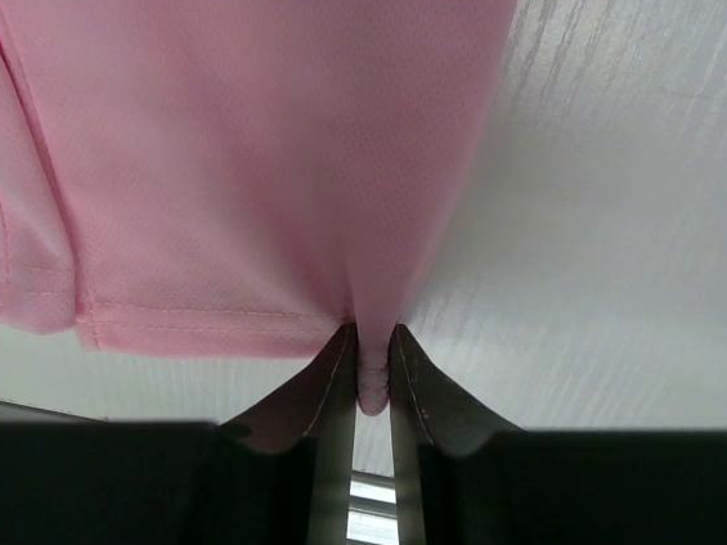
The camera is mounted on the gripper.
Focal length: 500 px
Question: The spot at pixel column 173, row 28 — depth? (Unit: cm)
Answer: ~12.0cm

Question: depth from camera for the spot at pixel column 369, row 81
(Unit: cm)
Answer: ~12.2cm

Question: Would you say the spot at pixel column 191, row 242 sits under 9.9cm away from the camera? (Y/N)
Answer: N

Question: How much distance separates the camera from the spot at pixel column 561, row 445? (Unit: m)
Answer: ~0.032m

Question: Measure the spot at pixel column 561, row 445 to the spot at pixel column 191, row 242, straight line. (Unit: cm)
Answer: ~13.3cm

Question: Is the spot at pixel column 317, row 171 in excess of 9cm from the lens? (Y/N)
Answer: Y

